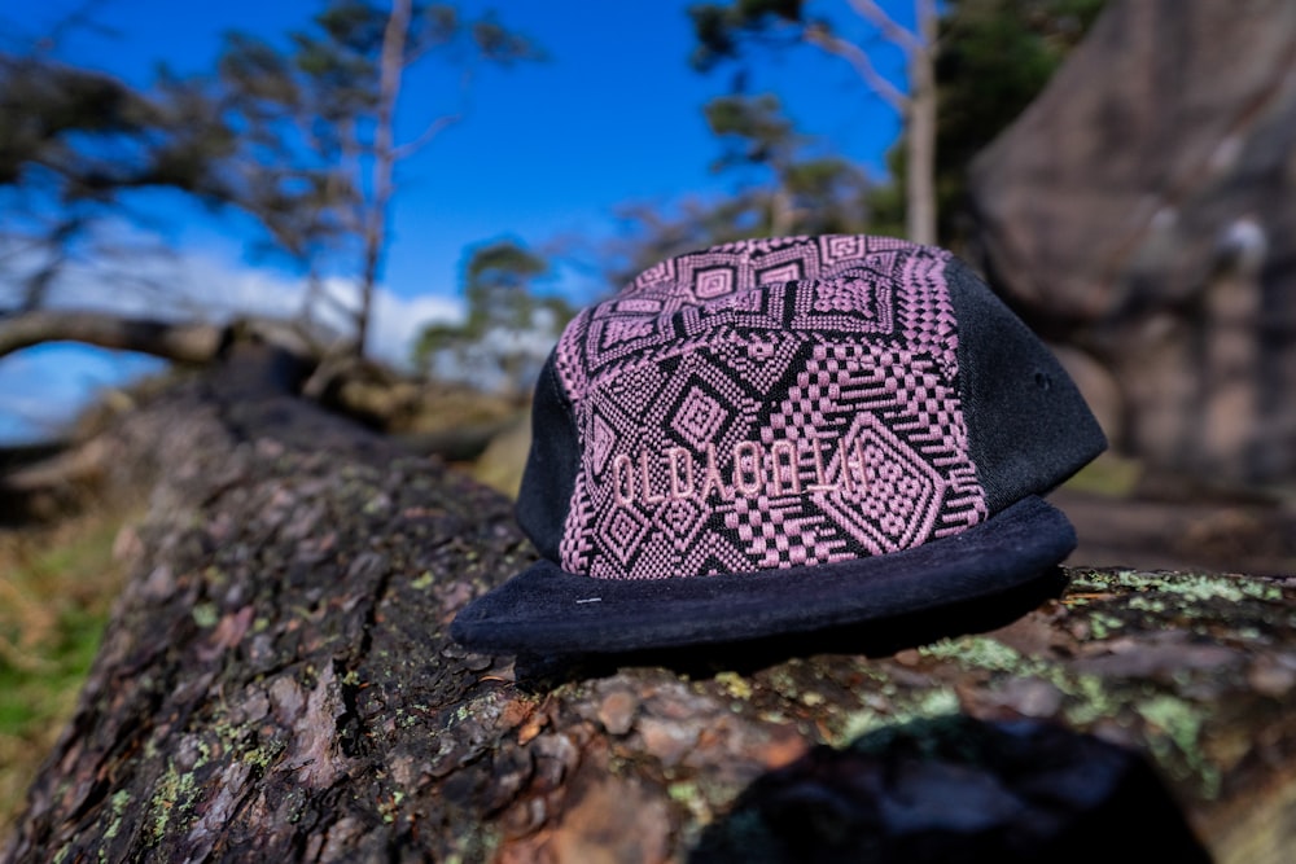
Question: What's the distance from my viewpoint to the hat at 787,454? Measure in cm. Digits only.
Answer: 28.1

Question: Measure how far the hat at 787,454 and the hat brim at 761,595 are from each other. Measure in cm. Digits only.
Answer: 5.3

